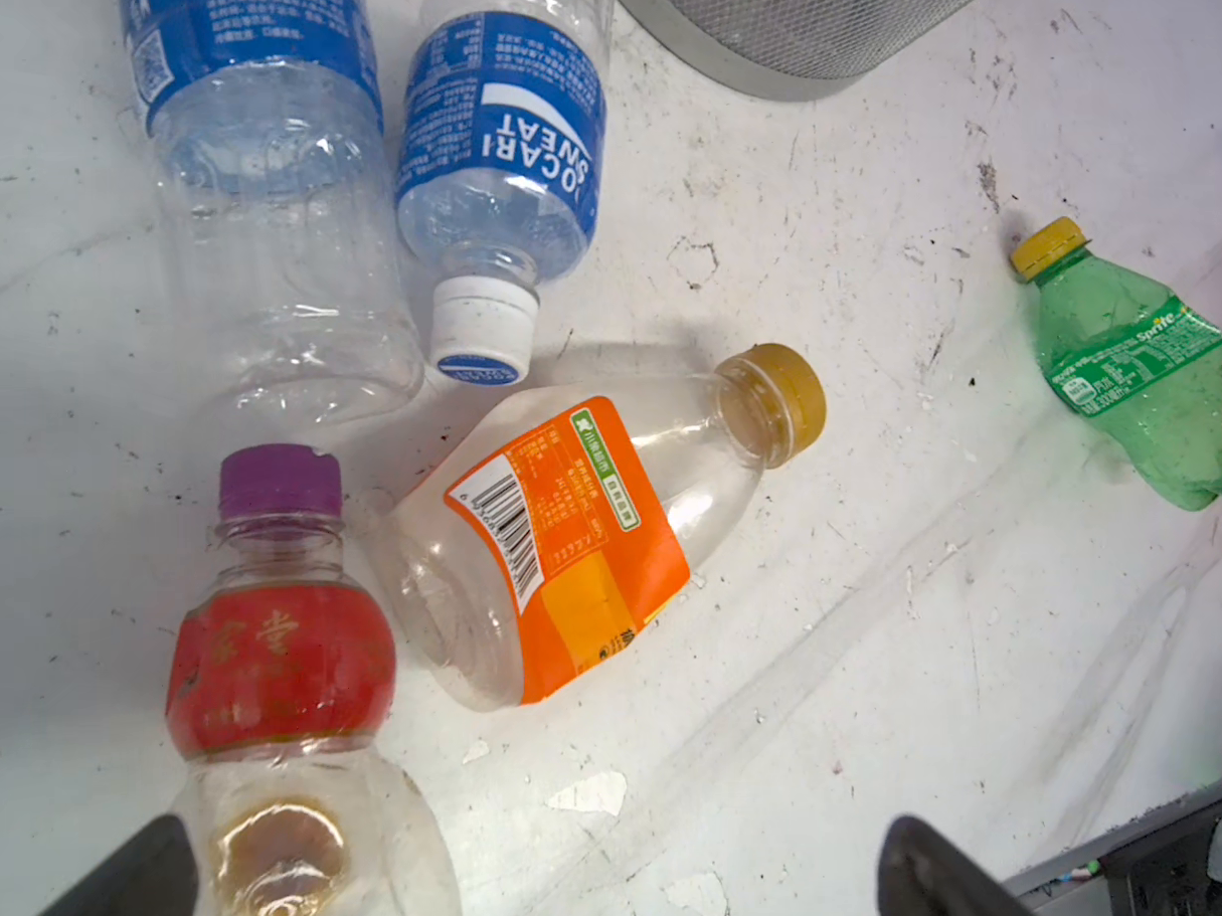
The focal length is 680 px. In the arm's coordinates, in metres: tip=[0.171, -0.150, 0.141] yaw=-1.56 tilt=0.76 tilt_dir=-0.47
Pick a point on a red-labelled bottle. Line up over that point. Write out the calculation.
Red-labelled bottle: pixel (316, 848)
Where the gripper would land: (368, 726)
Error right in the image ≈ -0.020 m
Error up in the image ≈ -0.015 m
Image right, in the arm's axes = (cos(yaw), sin(yaw)) = (cos(-1.56), sin(-1.56)) = (0.011, -1.000)
Image up, in the arm's axes = (-sin(yaw), cos(yaw)) = (1.000, 0.011)
Move = error right × image right + error up × image up = -0.020 × (0.011, -1.000) + (-0.015) × (1.000, 0.011) = (-0.015, 0.020) m
New position = tip + move = (0.171, -0.150) + (-0.015, 0.020) = (0.156, -0.130) m
Distance to move = √((-0.015)² + 0.020²) = 0.025 m
Already lined up (within 0.02 m)? 0.025 ≥ 0.02, so no
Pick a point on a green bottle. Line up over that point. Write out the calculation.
Green bottle: pixel (1141, 366)
Where the gripper would land: (368, 726)
Error right in the image ≈ 0.368 m
Error up in the image ≈ 0.142 m
Image right, in the arm's axes = (cos(yaw), sin(yaw)) = (cos(-1.56), sin(-1.56)) = (0.011, -1.000)
Image up, in the arm's axes = (-sin(yaw), cos(yaw)) = (1.000, 0.011)
Move = error right × image right + error up × image up = 0.368 × (0.011, -1.000) + 0.142 × (1.000, 0.011) = (0.146, -0.366) m
New position = tip + move = (0.171, -0.150) + (0.146, -0.366) = (0.317, -0.516) m
Distance to move = √(0.146² + (-0.366)²) = 0.394 m
Already lined up (within 0.02 m)? 0.394 ≥ 0.02, so no
